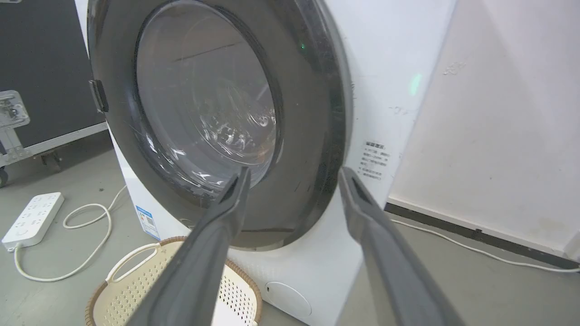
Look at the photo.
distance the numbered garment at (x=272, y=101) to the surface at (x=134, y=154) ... no numbered garment in this image
door pixel ... (x=308, y=136)
white wall (x, y) ... (x=498, y=112)
closer: the surface at (x=494, y=236) or the surface at (x=182, y=94) ... the surface at (x=182, y=94)
can see the dark wheeled case ... yep
